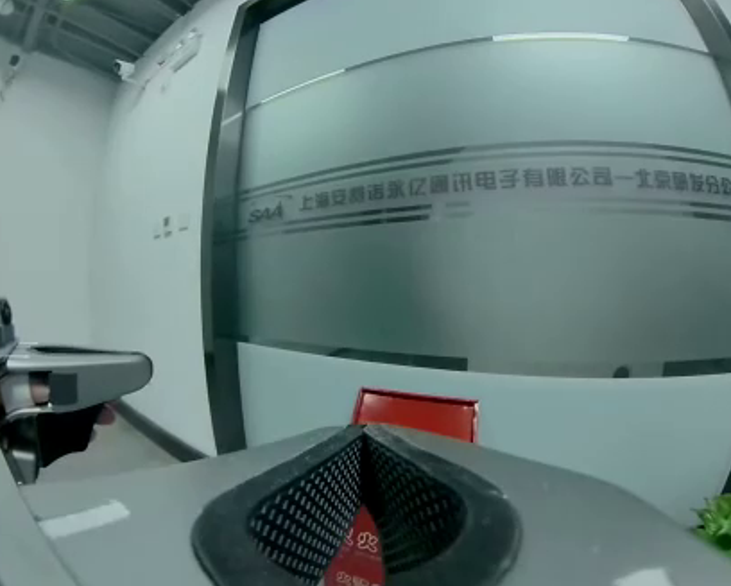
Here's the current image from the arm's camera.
Q1. Relative to the spot at column 355, row 158, how far back does the spot at column 165, row 438 sit?
A1. about 43.9 centimeters

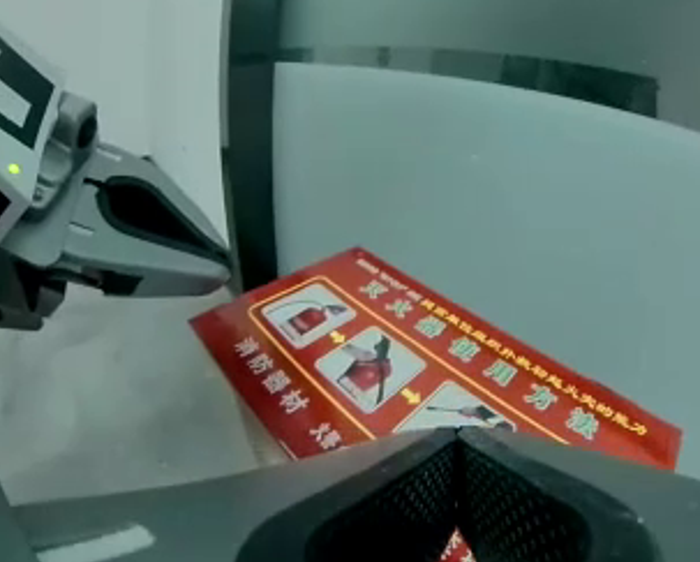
Q2. Relative to the spot at column 500, row 243, how far back does the spot at column 336, row 190 sit?
A2. about 28.3 centimeters

